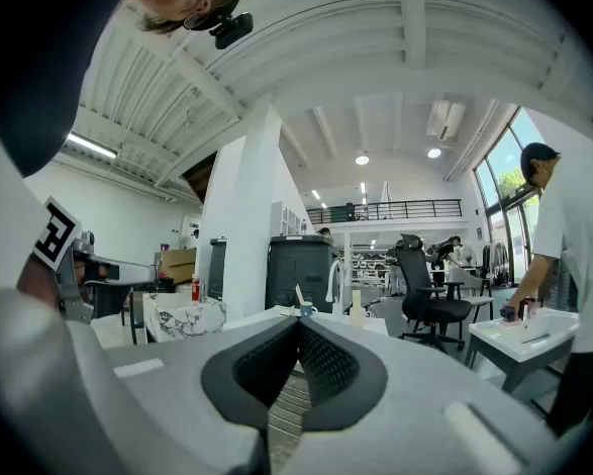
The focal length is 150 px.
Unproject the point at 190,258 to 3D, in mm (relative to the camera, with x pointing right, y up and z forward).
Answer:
(-1425, -268, 1818)

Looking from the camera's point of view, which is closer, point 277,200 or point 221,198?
point 221,198

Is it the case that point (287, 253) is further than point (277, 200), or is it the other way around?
point (277, 200)

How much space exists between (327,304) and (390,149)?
651.4 cm

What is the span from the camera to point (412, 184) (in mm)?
5106

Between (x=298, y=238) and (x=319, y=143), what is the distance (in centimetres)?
584.5

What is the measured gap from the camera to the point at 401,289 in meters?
3.094

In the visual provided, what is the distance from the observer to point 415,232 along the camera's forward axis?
496.3 centimetres

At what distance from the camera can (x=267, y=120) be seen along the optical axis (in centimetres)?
123.3

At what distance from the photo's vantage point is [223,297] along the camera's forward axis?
0.995 meters

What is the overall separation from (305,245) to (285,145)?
5803 mm

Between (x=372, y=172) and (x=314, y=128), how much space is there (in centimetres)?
287.5

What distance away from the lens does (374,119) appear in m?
3.960

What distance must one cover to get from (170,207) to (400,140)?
25.388 feet

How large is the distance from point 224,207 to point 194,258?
2.632 feet

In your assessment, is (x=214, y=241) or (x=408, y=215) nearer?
(x=214, y=241)

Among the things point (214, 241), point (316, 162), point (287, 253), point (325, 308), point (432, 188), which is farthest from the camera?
point (316, 162)

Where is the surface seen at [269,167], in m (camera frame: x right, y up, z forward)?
(-0.238, 0.609, 1.258)

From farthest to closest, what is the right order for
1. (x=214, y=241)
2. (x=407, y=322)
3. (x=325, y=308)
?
(x=407, y=322) > (x=214, y=241) > (x=325, y=308)

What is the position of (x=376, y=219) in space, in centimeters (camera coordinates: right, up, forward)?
(319.1, 72.8, 567.5)

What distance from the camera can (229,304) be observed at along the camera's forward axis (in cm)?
96.0

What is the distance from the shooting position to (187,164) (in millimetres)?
2186

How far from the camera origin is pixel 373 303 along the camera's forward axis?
51.50 inches
